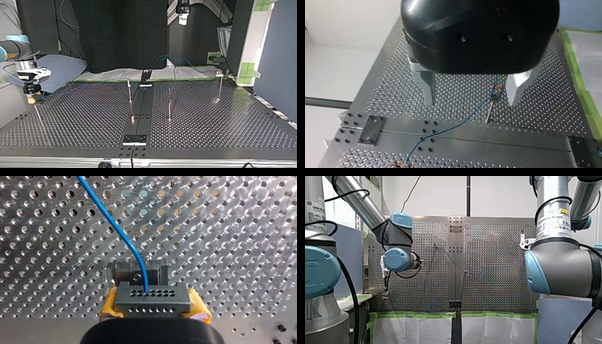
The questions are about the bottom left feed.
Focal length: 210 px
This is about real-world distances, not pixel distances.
The distance from pixel (41, 212) to pixel (45, 185) is 3.3 cm.
The distance from the camera to pixel (211, 297) is 30.0 cm.
Relative to the camera, pixel (94, 256) sits at a depth of 26.9 cm.
The camera is separated from pixel (228, 272) by 28.1 cm.
